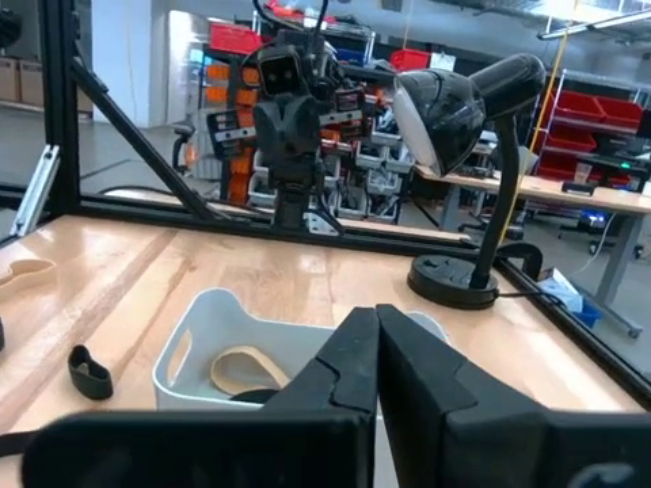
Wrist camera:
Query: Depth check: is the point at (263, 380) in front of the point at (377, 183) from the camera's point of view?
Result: yep
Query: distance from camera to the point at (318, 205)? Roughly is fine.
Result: 29 in or so.
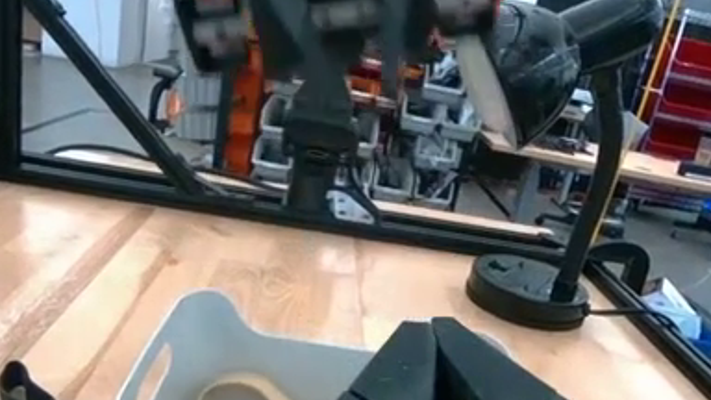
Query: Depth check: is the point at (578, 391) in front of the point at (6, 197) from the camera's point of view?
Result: yep
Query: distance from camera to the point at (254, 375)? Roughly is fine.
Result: 14 in or so.
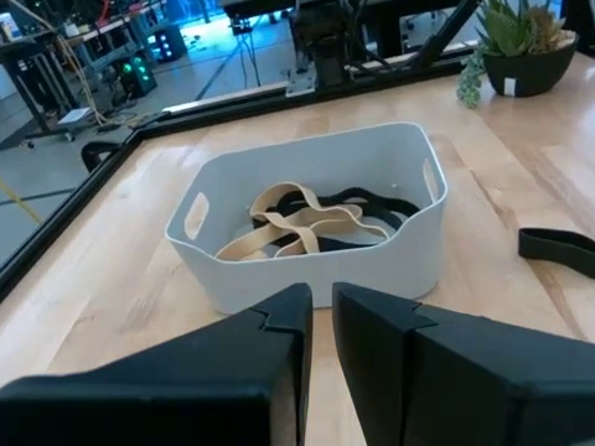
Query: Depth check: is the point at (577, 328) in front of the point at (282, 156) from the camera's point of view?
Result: yep
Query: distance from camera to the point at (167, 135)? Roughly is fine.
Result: 28 in or so.
